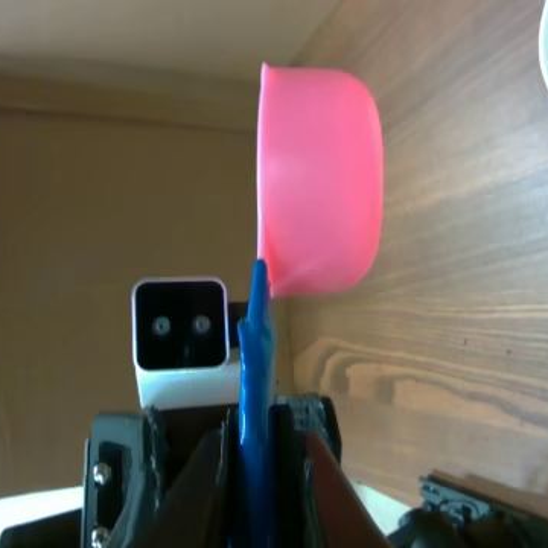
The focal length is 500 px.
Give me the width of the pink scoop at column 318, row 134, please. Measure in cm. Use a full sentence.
The pink scoop at column 318, row 134 is roughly 3.2cm across.
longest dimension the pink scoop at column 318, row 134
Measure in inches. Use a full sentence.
Along its longest axis, the pink scoop at column 318, row 134 measures 2.4in.
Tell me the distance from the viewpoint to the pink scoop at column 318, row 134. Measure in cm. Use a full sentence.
Relative to the camera, the pink scoop at column 318, row 134 sits at a depth of 12.6cm.
